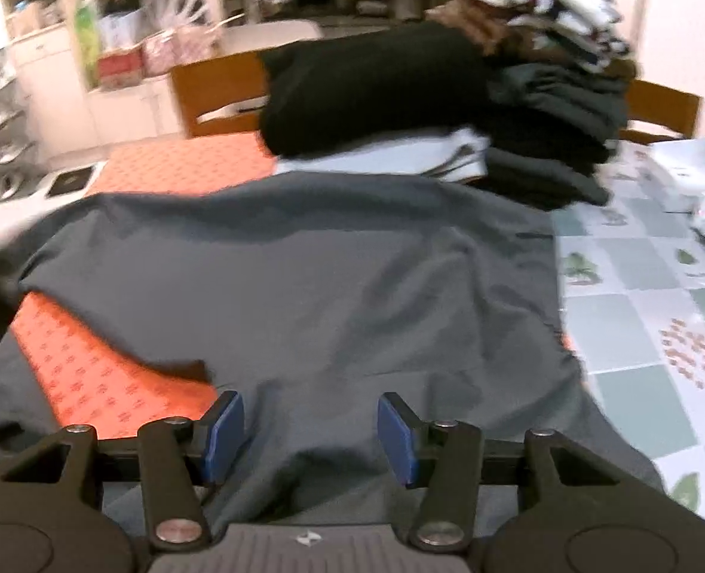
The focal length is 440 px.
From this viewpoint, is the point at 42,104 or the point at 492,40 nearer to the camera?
the point at 492,40

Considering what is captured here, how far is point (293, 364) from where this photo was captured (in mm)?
329

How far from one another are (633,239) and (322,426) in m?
0.480

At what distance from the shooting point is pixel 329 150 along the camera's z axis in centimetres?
51.1

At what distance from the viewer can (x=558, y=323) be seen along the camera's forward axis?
1.211 ft

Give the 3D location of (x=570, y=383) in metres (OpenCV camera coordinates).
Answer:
(0.168, 0.072, 0.306)

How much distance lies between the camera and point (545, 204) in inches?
21.21

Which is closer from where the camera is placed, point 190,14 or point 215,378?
point 215,378

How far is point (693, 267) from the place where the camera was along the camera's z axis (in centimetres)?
47.2

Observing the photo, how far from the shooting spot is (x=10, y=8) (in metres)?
1.522

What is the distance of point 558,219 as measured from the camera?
1.724 feet

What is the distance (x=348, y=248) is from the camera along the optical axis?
44.7 centimetres

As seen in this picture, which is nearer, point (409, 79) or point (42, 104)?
point (409, 79)

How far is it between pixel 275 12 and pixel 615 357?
12.022ft

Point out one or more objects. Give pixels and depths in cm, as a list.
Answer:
- dark grey garment (300,283): 41.2 cm
- orange mat (97,378): 34.5 cm
- table (683,313): 41.5 cm

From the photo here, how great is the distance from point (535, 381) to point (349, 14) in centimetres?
536.9

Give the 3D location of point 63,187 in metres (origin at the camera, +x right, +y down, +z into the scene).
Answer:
(-1.594, -0.566, 2.055)

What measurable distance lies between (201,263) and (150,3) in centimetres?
234.4
